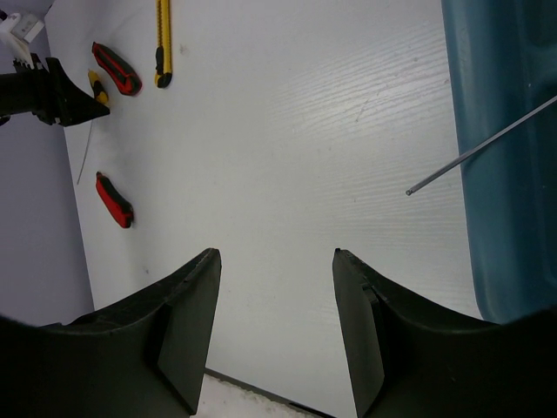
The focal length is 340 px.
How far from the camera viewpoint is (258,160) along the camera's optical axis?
37.5 cm

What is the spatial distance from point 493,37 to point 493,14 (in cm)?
1.1

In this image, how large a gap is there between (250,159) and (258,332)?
0.204 metres

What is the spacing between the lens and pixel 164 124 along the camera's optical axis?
1.599 feet

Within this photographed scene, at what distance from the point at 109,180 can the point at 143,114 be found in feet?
0.579

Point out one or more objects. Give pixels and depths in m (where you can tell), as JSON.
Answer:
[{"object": "thin rod", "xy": [483, 144], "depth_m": 0.151}, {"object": "thin wire", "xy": [85, 152]}]

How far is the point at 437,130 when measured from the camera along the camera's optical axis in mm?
250

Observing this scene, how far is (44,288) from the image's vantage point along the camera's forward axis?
73.9 cm

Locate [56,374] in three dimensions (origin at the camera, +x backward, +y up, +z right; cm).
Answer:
(-4.7, -2.3, -3.0)

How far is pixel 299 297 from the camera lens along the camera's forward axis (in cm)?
36.0

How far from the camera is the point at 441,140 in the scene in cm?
24.9

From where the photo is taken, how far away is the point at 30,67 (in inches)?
19.33

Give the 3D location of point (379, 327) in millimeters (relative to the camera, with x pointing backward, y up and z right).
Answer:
(-79, -28, 24)

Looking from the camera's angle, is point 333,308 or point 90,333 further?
point 333,308

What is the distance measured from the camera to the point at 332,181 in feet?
1.036

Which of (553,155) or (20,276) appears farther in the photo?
(20,276)

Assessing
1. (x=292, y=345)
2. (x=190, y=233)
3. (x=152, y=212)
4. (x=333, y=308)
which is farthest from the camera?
(x=152, y=212)

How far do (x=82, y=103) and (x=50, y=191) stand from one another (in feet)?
1.022
